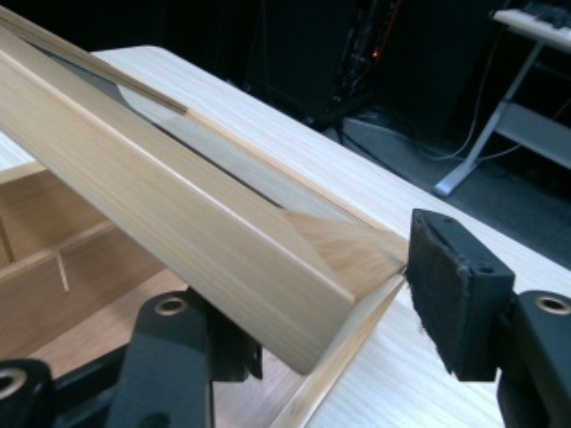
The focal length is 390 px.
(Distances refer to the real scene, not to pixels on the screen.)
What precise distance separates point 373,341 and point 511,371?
0.24m

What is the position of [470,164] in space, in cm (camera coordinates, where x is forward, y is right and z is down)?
(191.3, 93.6, -24.9)

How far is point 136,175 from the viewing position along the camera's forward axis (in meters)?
0.07

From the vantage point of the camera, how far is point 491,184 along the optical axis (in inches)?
78.43

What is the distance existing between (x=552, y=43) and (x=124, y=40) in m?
1.49

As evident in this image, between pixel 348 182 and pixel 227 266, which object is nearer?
pixel 227 266

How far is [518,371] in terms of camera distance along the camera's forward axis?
64mm

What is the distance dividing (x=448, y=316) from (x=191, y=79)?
0.57 meters

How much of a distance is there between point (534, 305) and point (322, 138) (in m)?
0.48

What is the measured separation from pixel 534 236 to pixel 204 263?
2.01 metres

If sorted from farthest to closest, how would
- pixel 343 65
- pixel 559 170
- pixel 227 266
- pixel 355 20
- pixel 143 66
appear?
pixel 559 170 → pixel 343 65 → pixel 355 20 → pixel 143 66 → pixel 227 266

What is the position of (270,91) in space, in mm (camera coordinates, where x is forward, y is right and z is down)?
(1856, -71, -583)

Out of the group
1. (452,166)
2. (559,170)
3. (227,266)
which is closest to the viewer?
(227,266)

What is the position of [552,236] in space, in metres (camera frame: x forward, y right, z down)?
(1.744, 1.251, 0.105)

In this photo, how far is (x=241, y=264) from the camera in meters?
0.06

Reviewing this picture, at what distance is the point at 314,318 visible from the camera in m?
0.06

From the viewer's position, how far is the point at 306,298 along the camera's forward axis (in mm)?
58

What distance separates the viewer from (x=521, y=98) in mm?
1807

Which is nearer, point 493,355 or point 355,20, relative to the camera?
point 493,355

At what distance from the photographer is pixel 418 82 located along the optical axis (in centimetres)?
199.8

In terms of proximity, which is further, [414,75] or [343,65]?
[414,75]

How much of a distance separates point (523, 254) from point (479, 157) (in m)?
1.71

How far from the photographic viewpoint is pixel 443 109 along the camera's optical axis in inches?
76.46
